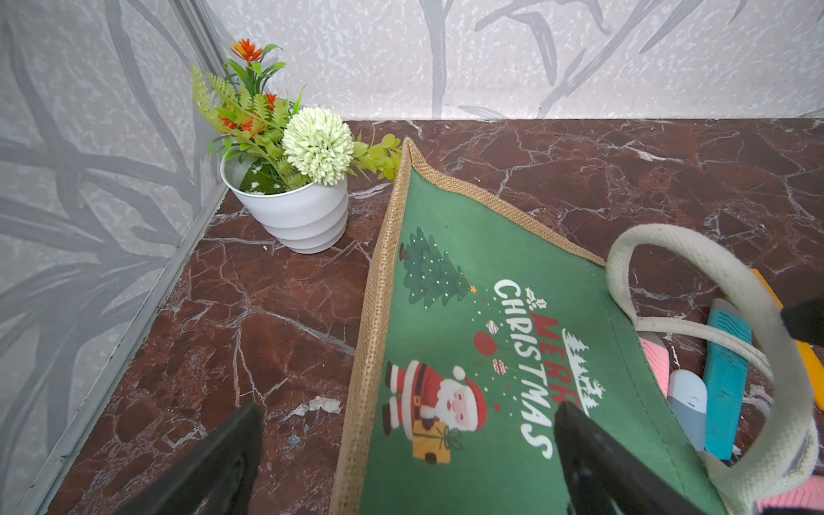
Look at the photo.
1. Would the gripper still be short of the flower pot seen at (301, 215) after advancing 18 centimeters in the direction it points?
Yes.
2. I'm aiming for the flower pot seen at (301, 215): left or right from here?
Left.
